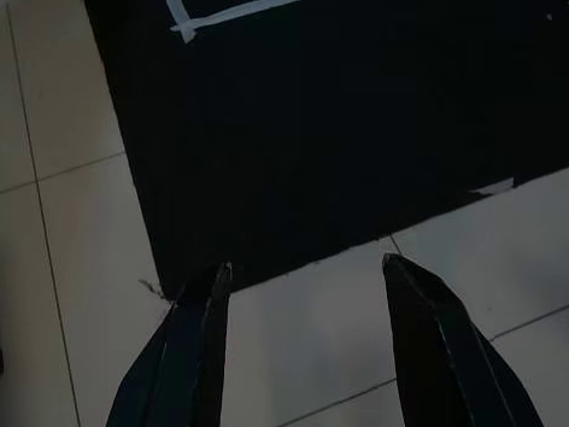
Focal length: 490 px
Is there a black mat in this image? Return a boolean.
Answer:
true
